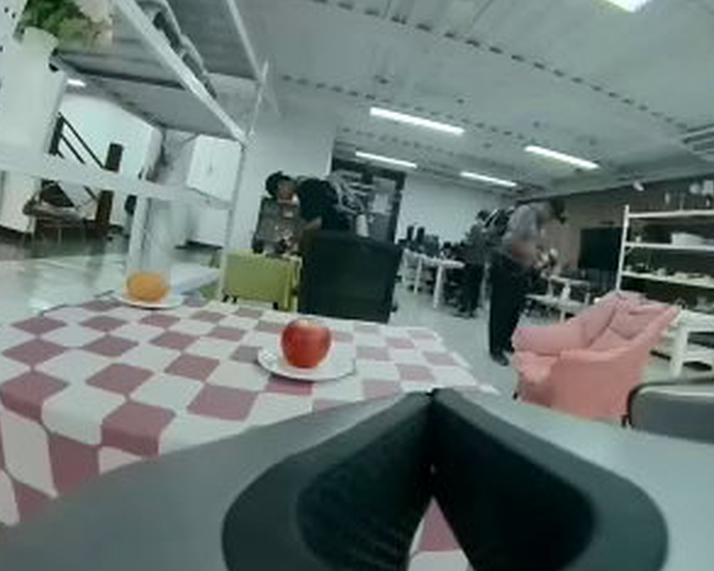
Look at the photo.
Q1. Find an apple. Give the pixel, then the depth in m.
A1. 305,340, 0.6 metres

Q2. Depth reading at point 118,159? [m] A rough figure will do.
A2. 4.1

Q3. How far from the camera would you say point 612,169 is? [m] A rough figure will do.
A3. 4.7

